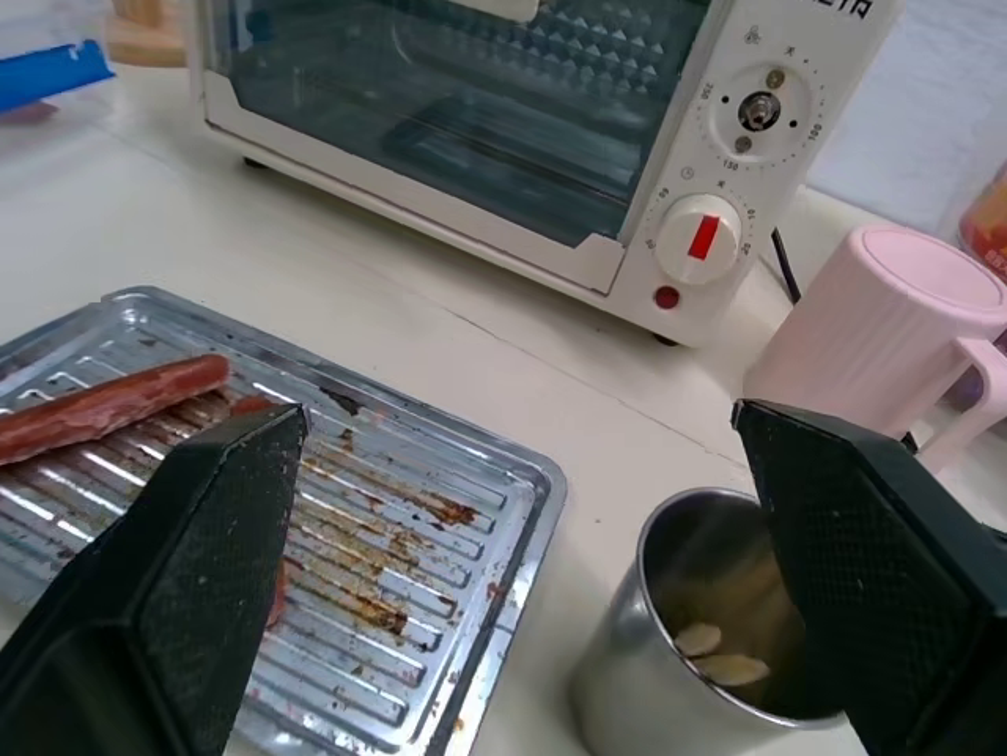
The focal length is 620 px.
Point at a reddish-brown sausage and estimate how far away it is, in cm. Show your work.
Pixel: (85, 416)
Edges: (104, 382), (118, 427)
Apparent size = sqrt((118 - 104)^2 + (427 - 382)^2) = 47 px
True size: about 1.8 cm
Distance = focal length * true size / apparent size = 620 * 1.8 / 47 = 23.7 cm
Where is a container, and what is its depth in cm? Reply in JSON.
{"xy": [686, 559], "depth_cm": 19.7}
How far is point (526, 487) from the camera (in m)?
0.27
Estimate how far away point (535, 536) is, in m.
0.25
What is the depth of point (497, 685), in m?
0.21
